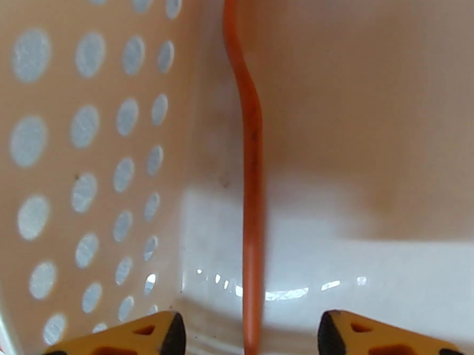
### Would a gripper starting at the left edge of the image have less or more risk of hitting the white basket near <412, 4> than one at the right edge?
Less.

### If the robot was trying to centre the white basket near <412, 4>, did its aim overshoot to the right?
No.

